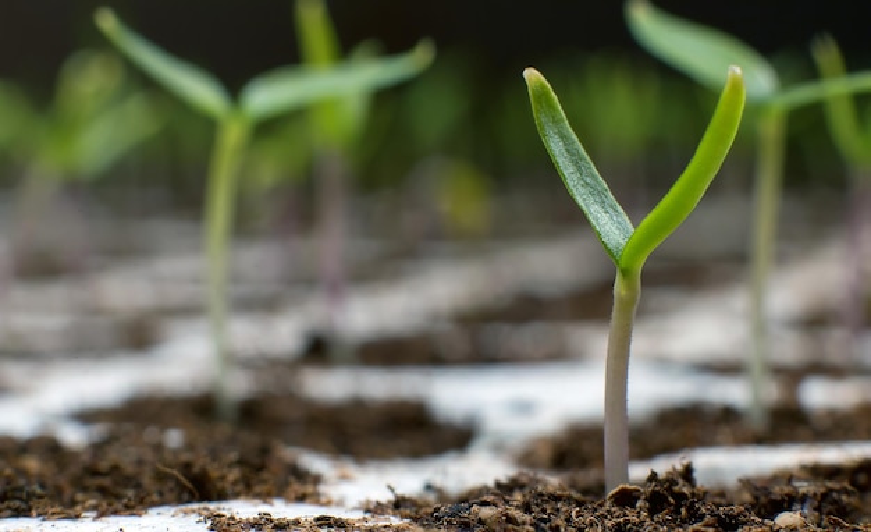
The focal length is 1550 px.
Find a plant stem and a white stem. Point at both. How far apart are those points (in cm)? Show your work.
Plant stem: at (764, 256), depth: about 23.1 cm
White stem: at (619, 379), depth: about 17.1 cm
Gap across the image: about 3.2 cm
Depth gap = 23.1 - 17.1 = 6.0 cm
Total distance = sqrt(gap across the image^2 + depth gap^2) = sqrt(3.2^2 + 6.0^2) = 6.8 cm
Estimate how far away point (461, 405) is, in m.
0.280
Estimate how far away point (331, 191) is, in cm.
30.4
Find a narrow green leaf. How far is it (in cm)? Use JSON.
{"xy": [690, 177], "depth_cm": 15.7}
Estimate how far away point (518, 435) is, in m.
0.251
